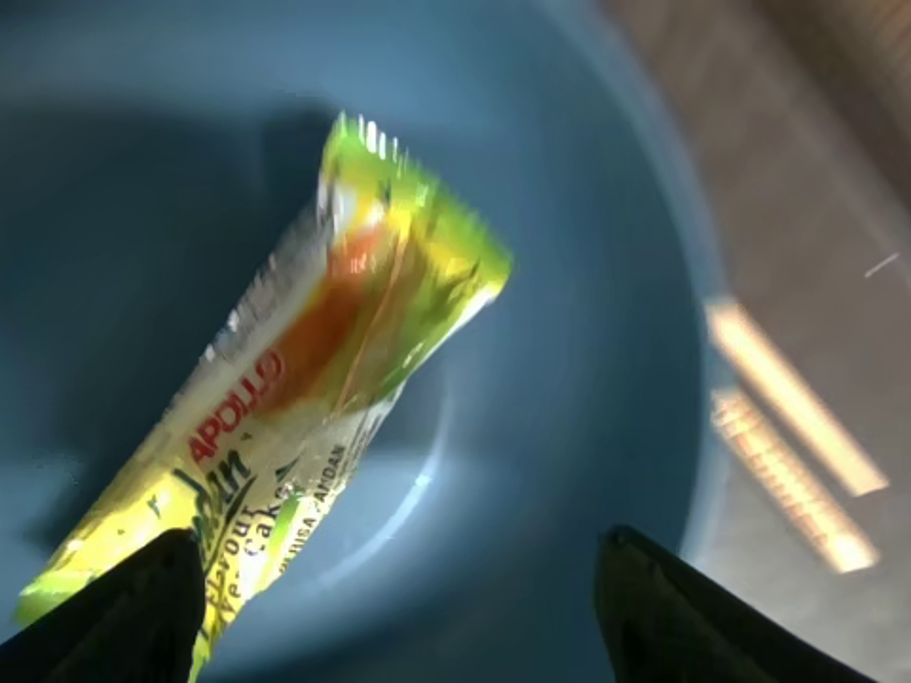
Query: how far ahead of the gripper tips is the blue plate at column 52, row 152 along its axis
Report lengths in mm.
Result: Roughly 85 mm.
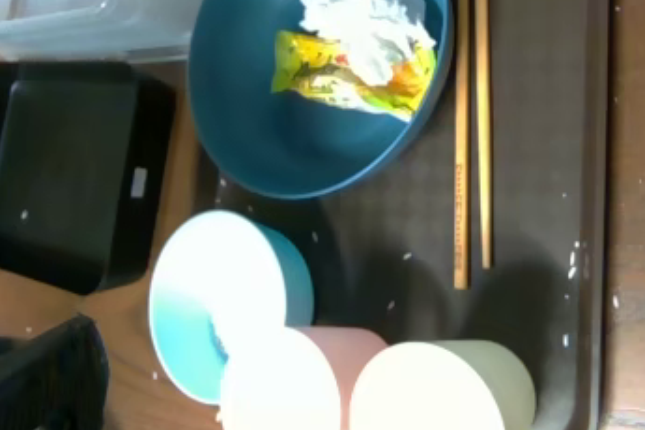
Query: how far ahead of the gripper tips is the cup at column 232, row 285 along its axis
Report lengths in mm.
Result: Roughly 263 mm.
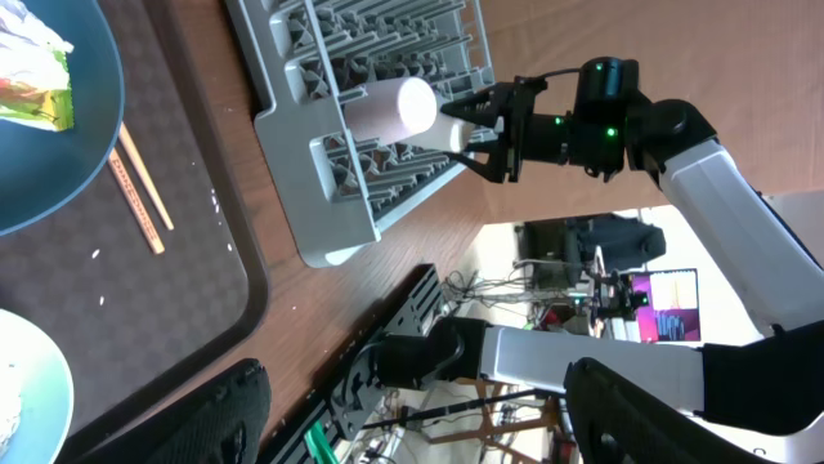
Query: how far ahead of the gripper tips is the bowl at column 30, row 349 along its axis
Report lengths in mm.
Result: Roughly 104 mm.
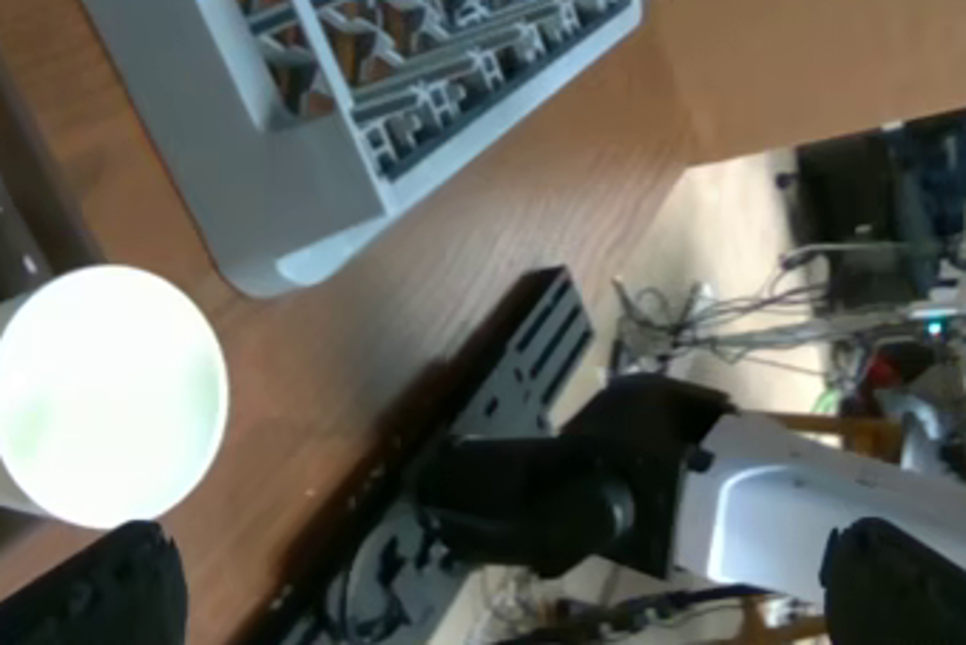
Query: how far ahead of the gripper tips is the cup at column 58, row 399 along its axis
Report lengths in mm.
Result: Roughly 139 mm.
